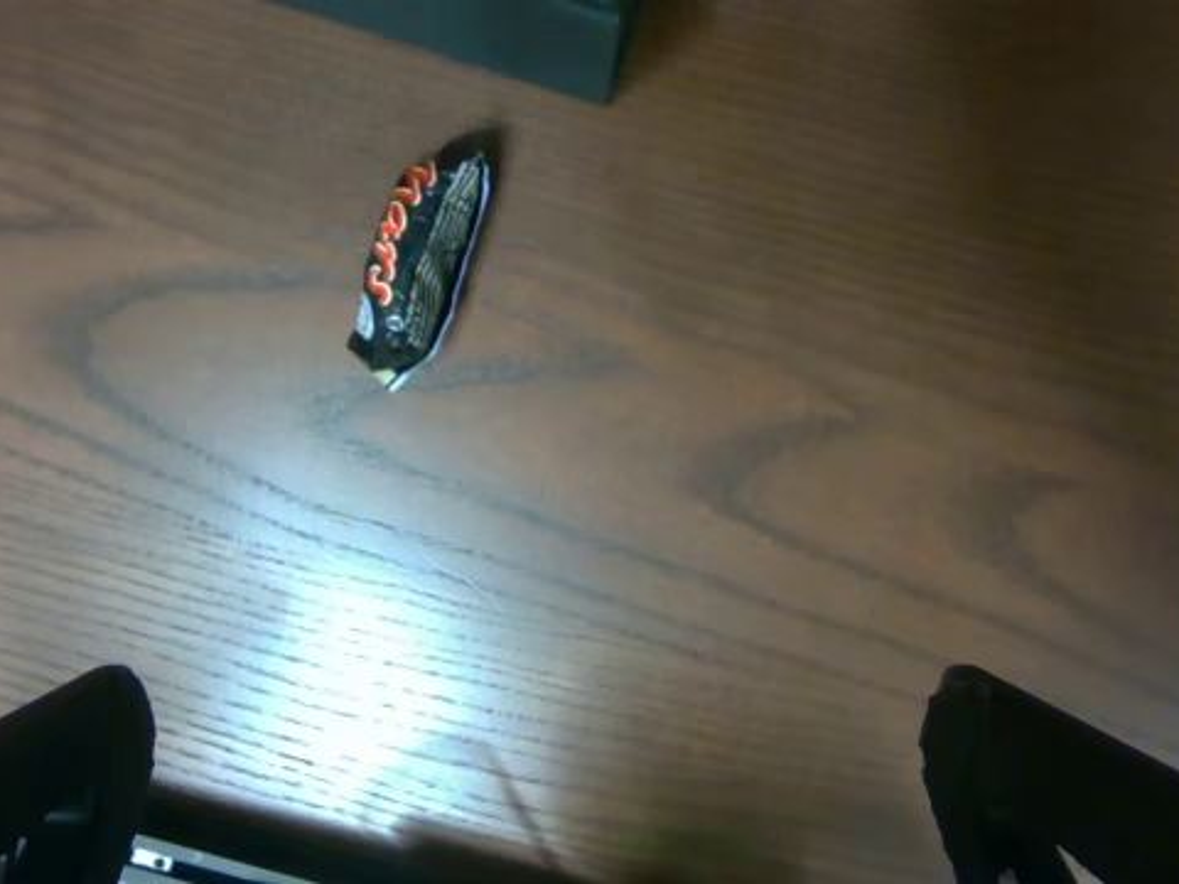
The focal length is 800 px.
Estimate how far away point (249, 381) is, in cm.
28.2
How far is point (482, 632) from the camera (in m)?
0.290
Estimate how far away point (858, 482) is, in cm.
27.8
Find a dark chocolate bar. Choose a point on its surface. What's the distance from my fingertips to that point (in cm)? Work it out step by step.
Where the fingertips would meet: at (531, 731), depth ≈ 9.5 cm
Dark chocolate bar: at (428, 232), depth ≈ 24.8 cm
Forward = object depth − fingertip depth = 24.8 − 9.5 = 15.3 cm
Right of the fingertips ≈ -3.2 cm
Down from the fingertips ≈ -9.9 cm
Straight-line distance = √(forward² + right² + down²) = √(15.3² + (-3.2)² + (-9.9)²) = 18.5 cm
